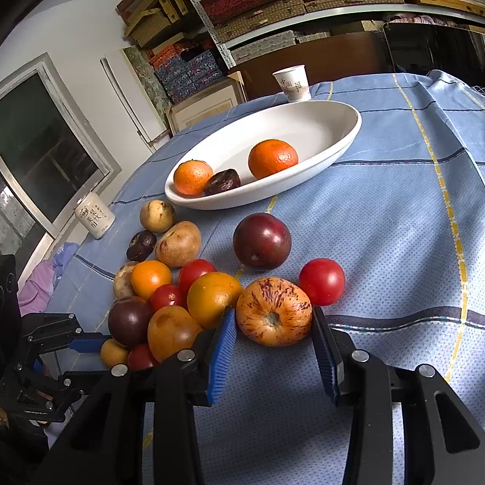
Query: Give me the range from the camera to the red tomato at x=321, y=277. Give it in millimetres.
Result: The depth is 124 millimetres.
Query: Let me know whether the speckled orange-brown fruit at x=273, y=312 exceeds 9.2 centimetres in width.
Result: No.
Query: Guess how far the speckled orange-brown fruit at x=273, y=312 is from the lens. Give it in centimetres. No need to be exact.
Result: I'd say 11 centimetres.
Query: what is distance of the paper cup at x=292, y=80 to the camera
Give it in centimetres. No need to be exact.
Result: 38 centimetres, roughly.
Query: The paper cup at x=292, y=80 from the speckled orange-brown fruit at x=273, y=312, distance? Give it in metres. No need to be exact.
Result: I'd say 0.48 metres.
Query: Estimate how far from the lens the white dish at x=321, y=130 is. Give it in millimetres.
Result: Roughly 272 millimetres from the viewpoint.
